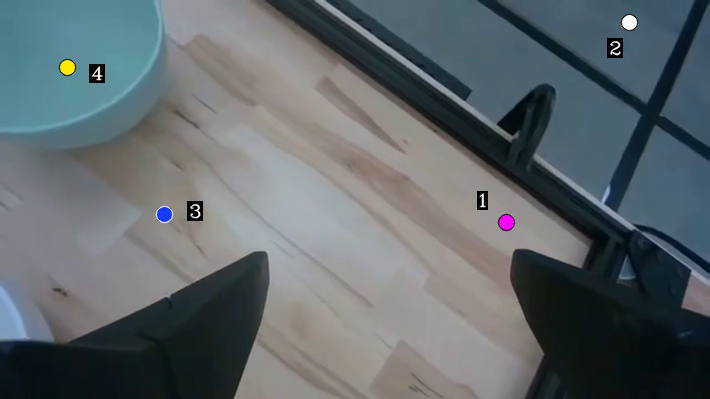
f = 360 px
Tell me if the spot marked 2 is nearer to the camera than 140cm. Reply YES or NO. NO
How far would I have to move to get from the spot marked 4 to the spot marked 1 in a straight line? approximately 40.4cm
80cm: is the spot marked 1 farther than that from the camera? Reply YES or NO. NO
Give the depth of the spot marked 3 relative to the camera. approximately 27.8cm
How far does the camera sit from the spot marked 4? approximately 29.7cm
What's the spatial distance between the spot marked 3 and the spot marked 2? approximately 240.1cm
